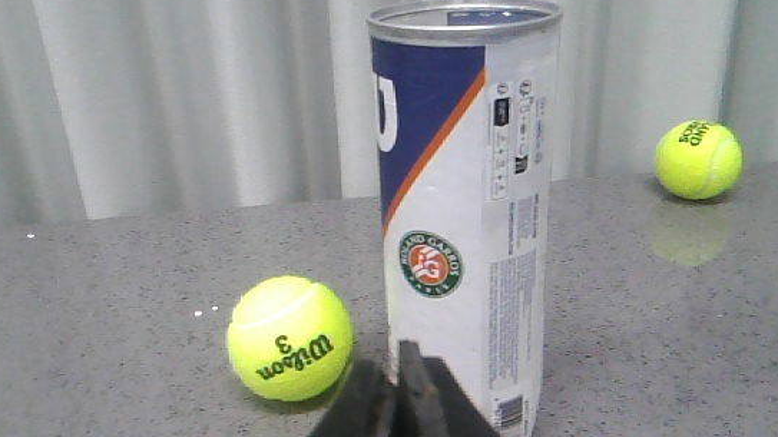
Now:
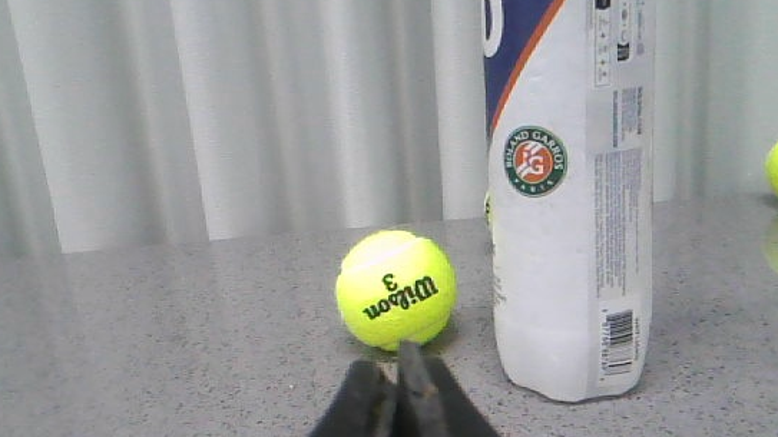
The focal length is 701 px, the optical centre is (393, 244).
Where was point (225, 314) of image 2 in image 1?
[108, 340]
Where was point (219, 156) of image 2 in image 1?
[94, 134]
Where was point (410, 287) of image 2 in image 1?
[304, 348]
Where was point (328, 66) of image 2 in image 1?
[213, 38]
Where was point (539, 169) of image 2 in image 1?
[435, 273]
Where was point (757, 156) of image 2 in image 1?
[647, 133]
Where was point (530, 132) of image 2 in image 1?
[426, 237]
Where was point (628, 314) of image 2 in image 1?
[519, 399]
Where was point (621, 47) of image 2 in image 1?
[518, 161]
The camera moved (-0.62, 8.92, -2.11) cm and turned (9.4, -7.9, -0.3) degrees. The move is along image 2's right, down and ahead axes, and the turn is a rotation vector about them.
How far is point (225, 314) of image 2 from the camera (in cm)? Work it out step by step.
In image 1: (108, 340)
Lens distortion: small
With the camera's turn undone = (108, 340) rotated by (-9.4, 7.9, 0.3) degrees = (207, 453)
Disparity in y = 453 - 314 = 139 px
Pixels from centre = 453 - 244 = 209 px
Depth = (focal length * move down - pixels from centre * move ahead) / disparity = (701 * 8.92 - 209 * (-2.11)) / 139 = (6252.92 - (-440.99)) / 139 = 6693.91 / 139 = 48.2 cm
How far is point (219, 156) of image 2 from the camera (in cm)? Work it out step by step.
In image 1: (94, 134)
Lens distortion: small
With the camera's turn undone = (94, 134) rotated by (-9.4, 7.9, 0.3) degrees = (206, 251)
Disparity in y = 251 - 156 = 95 px
Pixels from centre = 251 - 244 = 7 px
Depth = (focal length * move down - pixels from centre * move ahead) / disparity = (701 * 8.92 - 7 * (-2.11)) / 95 = (6252.92 - (-14.77)) / 95 = 6267.69 / 95 = 66.0 cm
